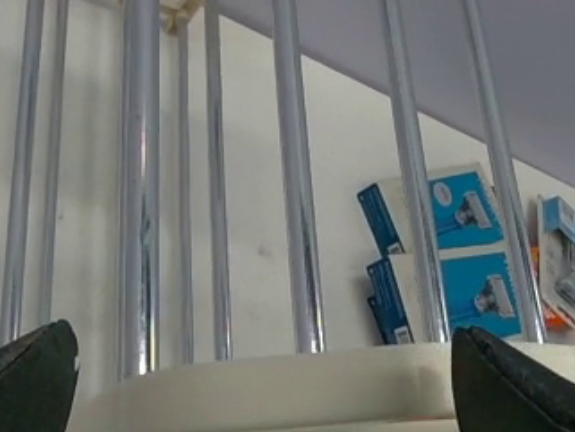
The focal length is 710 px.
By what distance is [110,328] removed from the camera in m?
0.558

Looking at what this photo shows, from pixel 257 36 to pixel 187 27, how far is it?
0.319 feet

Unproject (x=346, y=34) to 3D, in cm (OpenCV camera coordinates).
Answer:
(6.5, -19.8, 78.5)

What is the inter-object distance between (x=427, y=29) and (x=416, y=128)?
52.1 cm

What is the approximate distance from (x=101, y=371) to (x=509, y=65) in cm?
56.4

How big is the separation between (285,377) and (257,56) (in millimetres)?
642

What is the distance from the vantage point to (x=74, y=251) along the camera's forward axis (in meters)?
0.567

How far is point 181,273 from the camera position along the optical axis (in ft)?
2.004

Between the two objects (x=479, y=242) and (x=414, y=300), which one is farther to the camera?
(x=479, y=242)

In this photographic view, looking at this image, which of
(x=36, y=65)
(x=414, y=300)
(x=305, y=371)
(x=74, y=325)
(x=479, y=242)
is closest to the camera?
(x=305, y=371)

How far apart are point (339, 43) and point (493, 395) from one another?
2.342ft

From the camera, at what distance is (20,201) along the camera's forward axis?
0.555 metres

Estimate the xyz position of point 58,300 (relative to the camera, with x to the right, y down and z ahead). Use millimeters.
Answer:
(-178, 66, 544)

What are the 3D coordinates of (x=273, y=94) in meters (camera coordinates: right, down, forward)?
(-0.015, -0.129, 0.760)

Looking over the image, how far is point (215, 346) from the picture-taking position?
577 mm

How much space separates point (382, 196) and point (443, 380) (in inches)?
23.38

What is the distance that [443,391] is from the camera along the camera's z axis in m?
0.159

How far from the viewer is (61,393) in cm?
13.8

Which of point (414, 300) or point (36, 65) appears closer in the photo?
point (36, 65)

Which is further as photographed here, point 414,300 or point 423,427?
point 414,300

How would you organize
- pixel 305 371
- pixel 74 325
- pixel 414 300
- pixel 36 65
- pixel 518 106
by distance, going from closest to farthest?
pixel 305 371, pixel 74 325, pixel 36 65, pixel 414 300, pixel 518 106

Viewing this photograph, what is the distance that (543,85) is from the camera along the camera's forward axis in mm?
841

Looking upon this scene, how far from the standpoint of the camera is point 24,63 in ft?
1.964
